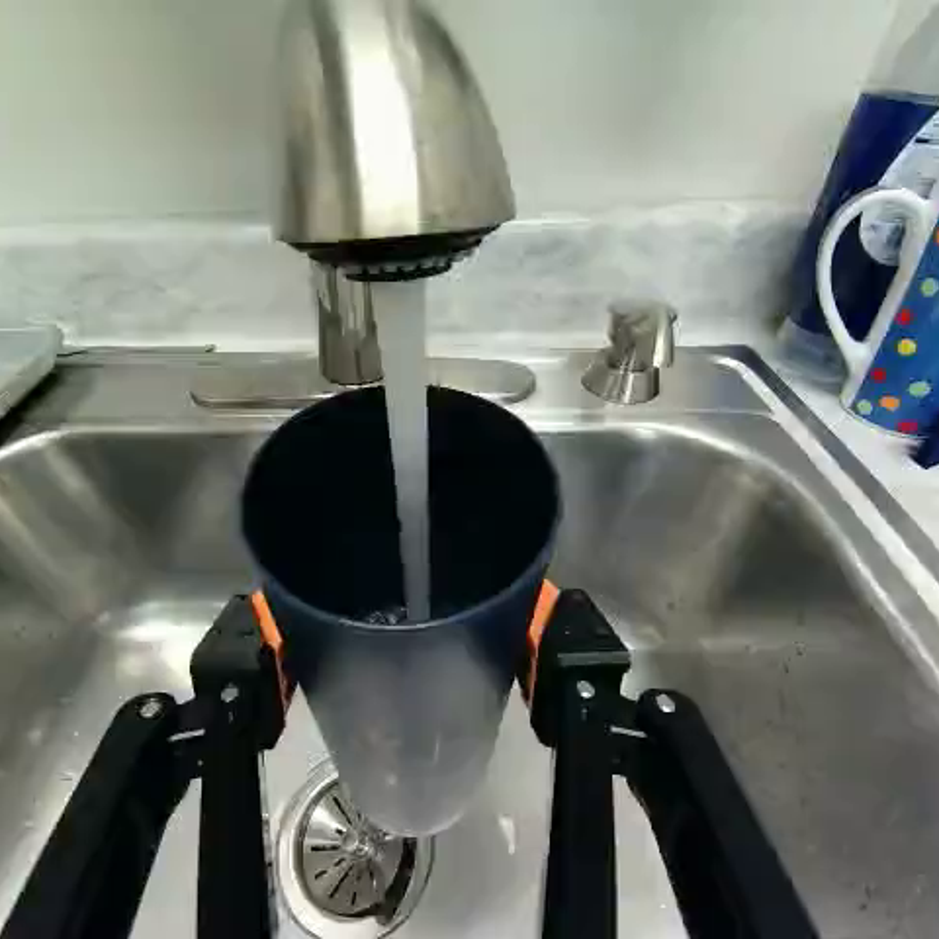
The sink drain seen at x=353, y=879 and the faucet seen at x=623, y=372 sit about 39.9 cm from each other.
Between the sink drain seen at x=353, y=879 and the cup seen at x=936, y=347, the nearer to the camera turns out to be the cup.
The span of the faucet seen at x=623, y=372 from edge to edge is 4.2 cm.
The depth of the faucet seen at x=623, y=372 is 32.6 cm.
